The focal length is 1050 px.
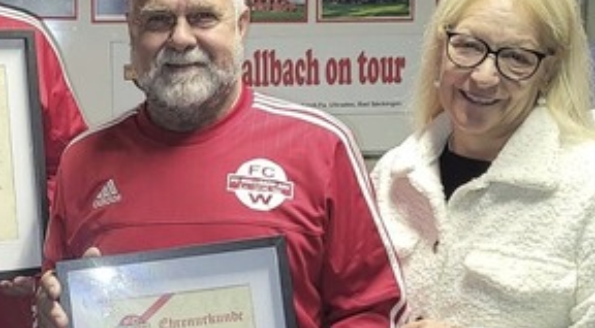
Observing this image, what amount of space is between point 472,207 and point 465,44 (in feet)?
0.88

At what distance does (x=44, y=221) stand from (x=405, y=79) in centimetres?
192

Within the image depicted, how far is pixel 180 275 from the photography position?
5.38 ft

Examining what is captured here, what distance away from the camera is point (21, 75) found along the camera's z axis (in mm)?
1988

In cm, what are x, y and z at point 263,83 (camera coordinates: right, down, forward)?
(-12, -27, 357)

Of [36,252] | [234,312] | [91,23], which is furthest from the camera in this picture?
[91,23]

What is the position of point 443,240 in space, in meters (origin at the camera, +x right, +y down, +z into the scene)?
(0.24, 0.13, 1.81)

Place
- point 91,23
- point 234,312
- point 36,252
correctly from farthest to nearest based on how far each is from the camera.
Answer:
point 91,23, point 36,252, point 234,312

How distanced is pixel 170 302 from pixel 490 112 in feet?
2.01

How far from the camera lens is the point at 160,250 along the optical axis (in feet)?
5.33

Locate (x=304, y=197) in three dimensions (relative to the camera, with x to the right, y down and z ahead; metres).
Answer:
(0.01, 0.06, 1.81)

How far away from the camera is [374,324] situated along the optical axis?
179 cm

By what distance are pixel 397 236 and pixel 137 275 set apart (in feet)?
1.62

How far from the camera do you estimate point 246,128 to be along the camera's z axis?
186 centimetres

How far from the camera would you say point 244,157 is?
5.99 ft

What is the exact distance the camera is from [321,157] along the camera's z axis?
72.5 inches

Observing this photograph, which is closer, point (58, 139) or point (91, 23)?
point (58, 139)

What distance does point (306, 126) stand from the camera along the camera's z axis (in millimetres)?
1866

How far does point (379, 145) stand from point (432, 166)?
1.85 meters

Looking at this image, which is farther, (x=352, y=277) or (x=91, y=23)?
(x=91, y=23)

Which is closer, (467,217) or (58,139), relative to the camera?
(467,217)

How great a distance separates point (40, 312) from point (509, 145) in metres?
0.85

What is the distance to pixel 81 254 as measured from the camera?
185 centimetres
